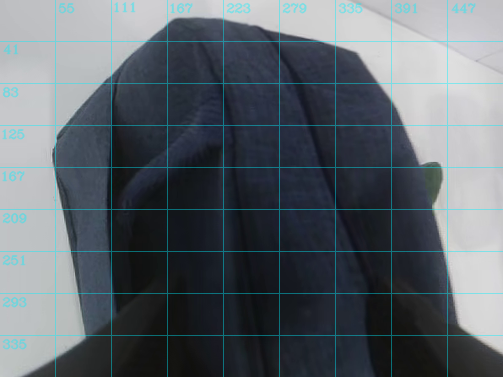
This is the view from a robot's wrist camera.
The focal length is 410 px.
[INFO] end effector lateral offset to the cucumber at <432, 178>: 17.3 cm right.
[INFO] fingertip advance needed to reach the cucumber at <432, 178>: 32.8 cm.
